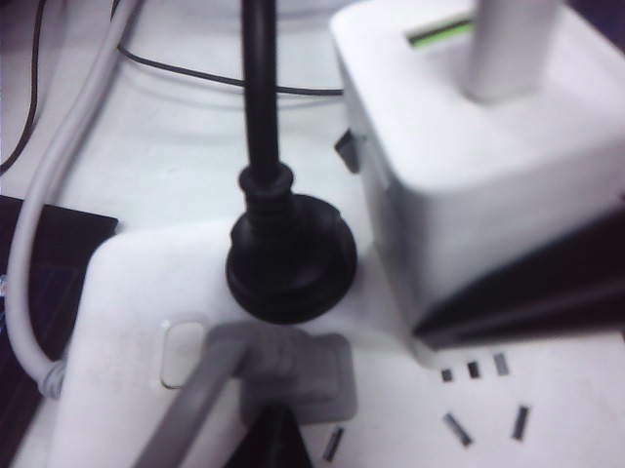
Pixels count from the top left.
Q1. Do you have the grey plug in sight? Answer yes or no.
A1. yes

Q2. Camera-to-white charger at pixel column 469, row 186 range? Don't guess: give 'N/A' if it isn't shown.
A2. 5.1 centimetres

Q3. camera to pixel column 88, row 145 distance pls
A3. 21.7 centimetres

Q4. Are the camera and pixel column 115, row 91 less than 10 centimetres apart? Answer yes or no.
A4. no

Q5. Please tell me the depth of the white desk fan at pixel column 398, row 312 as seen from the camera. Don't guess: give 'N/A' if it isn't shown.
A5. N/A

